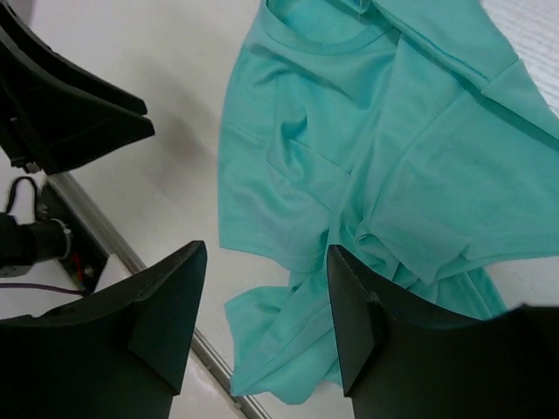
Camera-to-surface at (62, 51) range (mm)? Answer: 519
Give me the depth of the surface at (35, 271). (in mm) Answer: 645
What's farther from the viewpoint: the surface at (353, 357) or the surface at (247, 140)? Answer: surface at (247, 140)
which of the surface at (335, 161) and the surface at (211, 306) does the camera see from farther away Answer: surface at (211, 306)
Could you estimate how far the surface at (251, 278) is from the camera (mm)? Answer: 378
What is the distance between the surface at (335, 161) and the surface at (251, 278), measured point to point (mm)? Answer: 159
From the surface at (35, 271), how far is the surface at (247, 140) (mm)? Answer: 552
